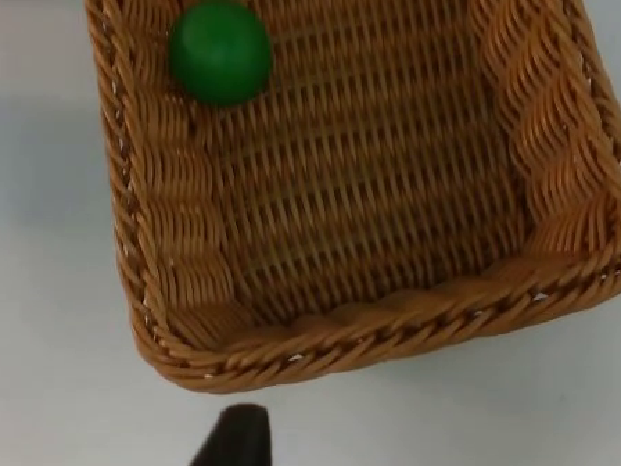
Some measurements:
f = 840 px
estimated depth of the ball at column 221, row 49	34.4 centimeters.
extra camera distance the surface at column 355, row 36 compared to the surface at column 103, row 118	5.8 centimeters.
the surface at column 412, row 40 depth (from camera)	38.2 centimeters.
